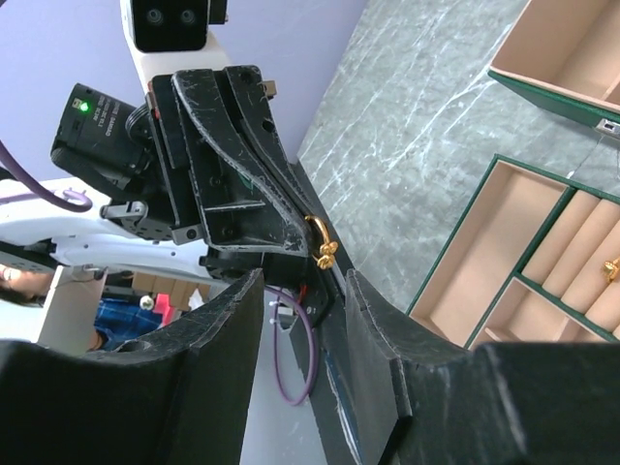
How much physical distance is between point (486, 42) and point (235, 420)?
0.391 meters

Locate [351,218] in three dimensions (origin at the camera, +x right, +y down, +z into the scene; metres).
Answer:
(0.044, -0.016, 0.503)

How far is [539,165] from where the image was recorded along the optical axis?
28.1 centimetres

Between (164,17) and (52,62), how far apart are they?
51.6 centimetres

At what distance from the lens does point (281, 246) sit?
18.6 centimetres

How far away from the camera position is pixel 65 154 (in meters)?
0.255

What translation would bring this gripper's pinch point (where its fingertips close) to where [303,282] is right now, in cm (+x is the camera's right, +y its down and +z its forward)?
(-1.4, 5.6, 39.7)

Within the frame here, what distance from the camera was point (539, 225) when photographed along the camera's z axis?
265 mm

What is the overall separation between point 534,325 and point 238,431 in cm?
22.1

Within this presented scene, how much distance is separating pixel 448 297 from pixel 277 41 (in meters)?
0.542

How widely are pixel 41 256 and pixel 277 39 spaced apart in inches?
19.33

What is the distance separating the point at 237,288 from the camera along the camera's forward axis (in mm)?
119

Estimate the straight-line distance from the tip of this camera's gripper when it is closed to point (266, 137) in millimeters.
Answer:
92

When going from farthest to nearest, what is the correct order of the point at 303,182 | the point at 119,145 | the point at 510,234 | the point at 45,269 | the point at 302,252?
the point at 303,182 > the point at 45,269 > the point at 510,234 > the point at 119,145 > the point at 302,252

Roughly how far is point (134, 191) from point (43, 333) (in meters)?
0.705

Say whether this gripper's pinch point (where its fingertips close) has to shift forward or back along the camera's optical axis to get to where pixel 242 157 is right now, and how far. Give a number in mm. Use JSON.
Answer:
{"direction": "forward", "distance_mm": 43}

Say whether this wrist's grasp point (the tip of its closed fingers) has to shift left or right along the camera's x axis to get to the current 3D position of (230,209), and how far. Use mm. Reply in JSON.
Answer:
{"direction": "left", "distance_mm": 42}

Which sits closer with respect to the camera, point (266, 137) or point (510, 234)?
point (266, 137)

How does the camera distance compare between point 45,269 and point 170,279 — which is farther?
point 170,279

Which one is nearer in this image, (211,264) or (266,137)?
(266,137)

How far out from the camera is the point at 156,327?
138.5 centimetres

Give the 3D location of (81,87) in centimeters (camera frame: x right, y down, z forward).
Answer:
(-15.9, -9.6, 25.5)

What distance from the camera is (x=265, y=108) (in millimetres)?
217

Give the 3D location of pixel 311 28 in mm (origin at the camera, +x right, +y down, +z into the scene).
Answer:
(-10, -351, 659)

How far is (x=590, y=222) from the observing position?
0.220 m

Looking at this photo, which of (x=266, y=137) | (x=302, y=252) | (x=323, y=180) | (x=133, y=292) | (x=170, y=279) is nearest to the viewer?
(x=302, y=252)

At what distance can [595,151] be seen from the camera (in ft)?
0.809
